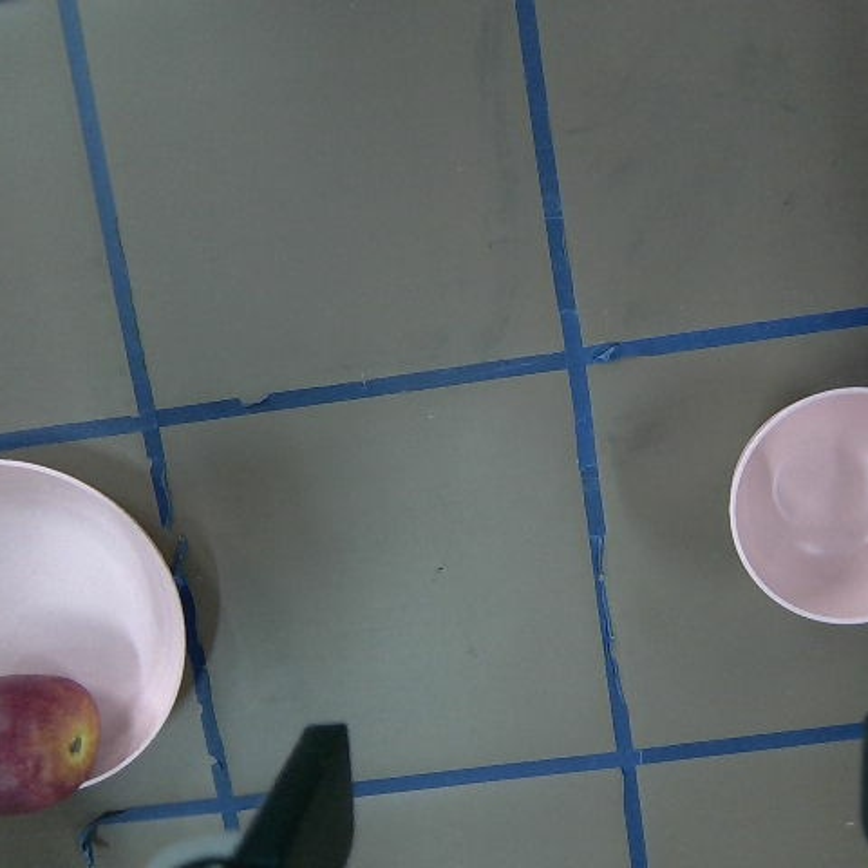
gripper lateral delta to the bowl at (x=850, y=507) (cm; count right as positive):
16
end effector to the bowl at (x=850, y=507) axial (cm):
30
